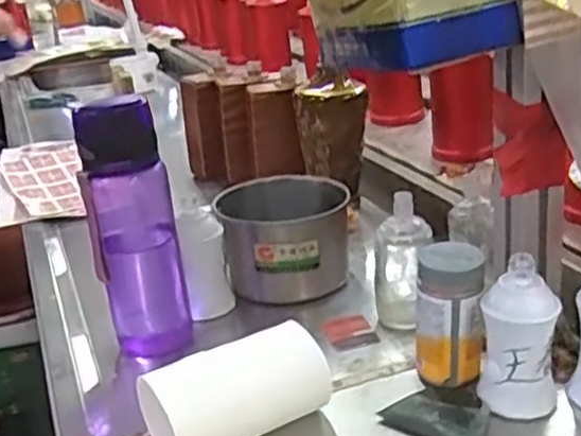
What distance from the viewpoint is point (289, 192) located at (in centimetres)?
84.5

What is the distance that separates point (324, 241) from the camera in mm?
754

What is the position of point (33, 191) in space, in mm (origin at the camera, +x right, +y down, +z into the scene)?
(-376, -38, 1138)

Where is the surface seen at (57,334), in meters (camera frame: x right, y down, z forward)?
(-0.435, 0.219, 1.438)

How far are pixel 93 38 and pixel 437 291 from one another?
2.389 metres

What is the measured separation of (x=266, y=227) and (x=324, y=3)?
257mm

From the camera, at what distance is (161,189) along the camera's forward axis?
2.299 feet

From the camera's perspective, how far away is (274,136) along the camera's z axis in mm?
1047

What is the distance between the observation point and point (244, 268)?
2.510ft

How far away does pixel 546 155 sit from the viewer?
57.4cm

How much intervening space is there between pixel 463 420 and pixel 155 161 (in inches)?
12.71

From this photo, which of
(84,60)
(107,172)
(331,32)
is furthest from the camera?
(84,60)

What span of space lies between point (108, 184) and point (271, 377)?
223mm

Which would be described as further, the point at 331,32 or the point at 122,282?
the point at 122,282

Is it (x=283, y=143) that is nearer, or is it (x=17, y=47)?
(x=283, y=143)

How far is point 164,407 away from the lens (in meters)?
0.543

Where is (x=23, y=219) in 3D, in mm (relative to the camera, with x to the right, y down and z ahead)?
(-365, 2, 1063)

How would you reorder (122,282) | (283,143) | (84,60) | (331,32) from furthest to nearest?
(84,60), (283,143), (122,282), (331,32)

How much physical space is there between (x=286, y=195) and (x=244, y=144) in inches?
10.42

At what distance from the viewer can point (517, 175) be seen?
1.906ft

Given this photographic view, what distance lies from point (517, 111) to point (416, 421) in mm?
249

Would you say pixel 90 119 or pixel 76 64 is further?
pixel 76 64

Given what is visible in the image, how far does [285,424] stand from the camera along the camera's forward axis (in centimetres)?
57.7
